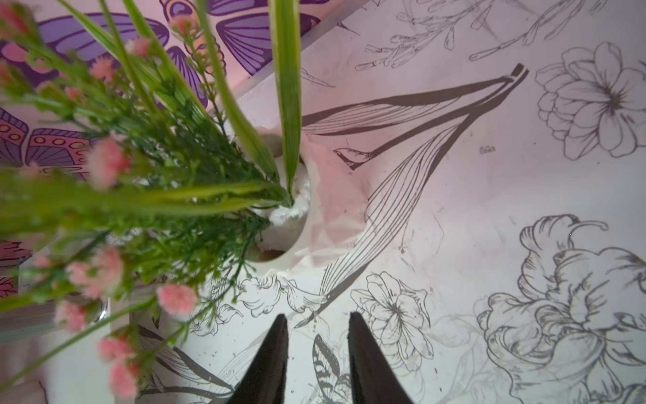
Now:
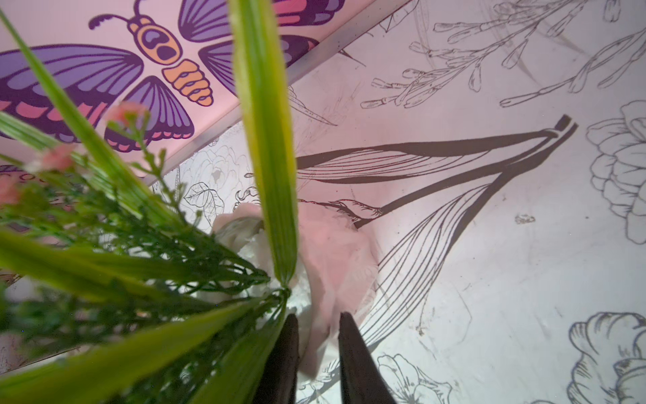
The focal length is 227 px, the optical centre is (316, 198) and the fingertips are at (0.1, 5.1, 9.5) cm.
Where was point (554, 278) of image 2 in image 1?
[509, 194]
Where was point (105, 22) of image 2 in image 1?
out of view
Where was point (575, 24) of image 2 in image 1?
out of view
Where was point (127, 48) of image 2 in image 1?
[157, 18]
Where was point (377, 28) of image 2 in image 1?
[370, 3]
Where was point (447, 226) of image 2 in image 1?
[425, 161]
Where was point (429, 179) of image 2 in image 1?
[411, 125]
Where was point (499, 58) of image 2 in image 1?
[468, 22]
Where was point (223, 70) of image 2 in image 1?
[237, 44]
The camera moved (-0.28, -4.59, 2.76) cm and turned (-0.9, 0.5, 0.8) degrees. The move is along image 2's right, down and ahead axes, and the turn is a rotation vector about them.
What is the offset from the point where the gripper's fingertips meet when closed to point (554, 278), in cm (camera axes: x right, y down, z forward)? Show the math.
Match in image 1: (509, 194)
Lens distortion: small
Without the rotation = (509, 194) rotated by (0.9, -0.5, -0.8) degrees = (506, 188)
Parallax in y = 188 - 278 = -90 px
Pixels from centre = 188 - 198 = -10 px
Depth = (focal length * move down - pixels from centre * move ahead) / parallax = (227 * (-4.59) - (-10) * 2.76) / (-90) = (-1041.93 - (-27.6)) / (-90) = -1014.33 / (-90) = 11.3 cm
Right of the camera ~ 11.9 cm
Down from the camera ~ 3.7 cm
Offset = (right, down, depth) - fingertips = (11.9, 3.7, 11.3) - (0.1, 5.1, 9.5) = (11.8, -1.4, 1.8) cm
Between the fingers? no
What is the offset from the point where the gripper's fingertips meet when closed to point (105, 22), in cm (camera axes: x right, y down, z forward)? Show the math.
Match in image 1: out of view, so can't triangulate
Depth by eye ~ 16.1 cm
Right of the camera ~ -15.0 cm
Down from the camera ~ -11.7 cm
Offset = (right, down, depth) - fingertips = (-15.0, -11.7, 16.1) - (0.1, 5.1, 9.5) = (-15.1, -16.8, 6.6) cm
Between the fingers? no
